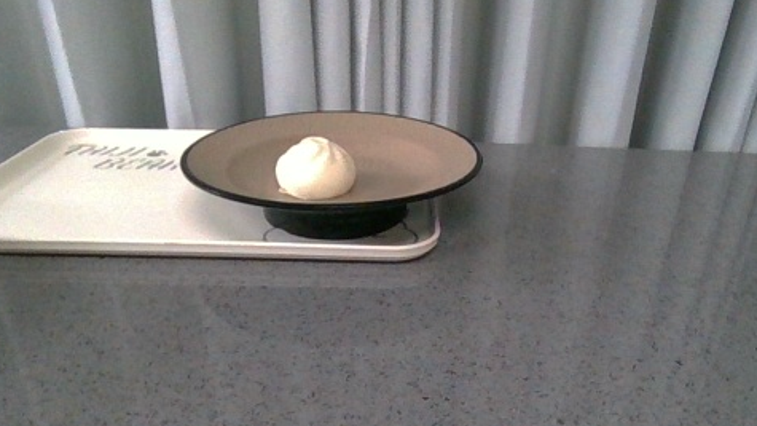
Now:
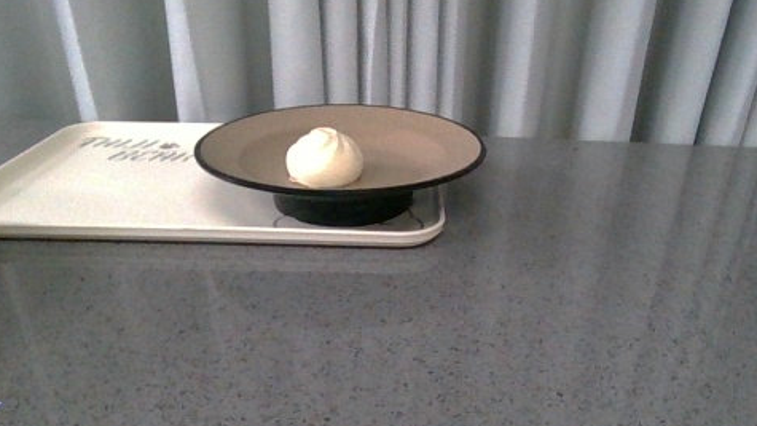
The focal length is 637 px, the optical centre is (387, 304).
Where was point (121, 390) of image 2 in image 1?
[100, 419]
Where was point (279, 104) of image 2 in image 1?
[271, 110]
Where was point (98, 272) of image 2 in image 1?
[79, 289]
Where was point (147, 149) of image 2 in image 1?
[134, 157]
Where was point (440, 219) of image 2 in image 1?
[435, 231]
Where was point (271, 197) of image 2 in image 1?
[260, 209]
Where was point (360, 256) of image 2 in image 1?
[353, 270]
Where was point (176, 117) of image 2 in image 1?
[164, 123]
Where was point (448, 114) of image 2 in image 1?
[443, 120]
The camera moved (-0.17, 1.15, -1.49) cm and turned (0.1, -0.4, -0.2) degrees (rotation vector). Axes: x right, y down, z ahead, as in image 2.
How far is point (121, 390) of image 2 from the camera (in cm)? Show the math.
In image 1: (100, 419)
Lens distortion: small
Without the rotation = (100, 419) rotated by (-0.1, 0.4, 0.2) degrees = (105, 419)
Disparity in y = 419 - 390 = 29 px
Pixels from centre = 419 - 304 = 115 px
Depth = (focal length × move down - pixels from centre × move ahead) / disparity = (637 × 1.15 - 115 × (-1.49)) / 29 = (732.55 - (-171.35)) / 29 = 903.9 / 29 = 31.2 cm
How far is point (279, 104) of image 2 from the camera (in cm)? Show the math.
In image 1: (271, 110)
Lens distortion: small
Without the rotation = (271, 110) rotated by (-0.1, 0.4, 0.2) degrees = (276, 111)
Disparity in y = 111 - 104 = 7 px, too small to triangulate
Estimated depth ≈ 71.8 cm
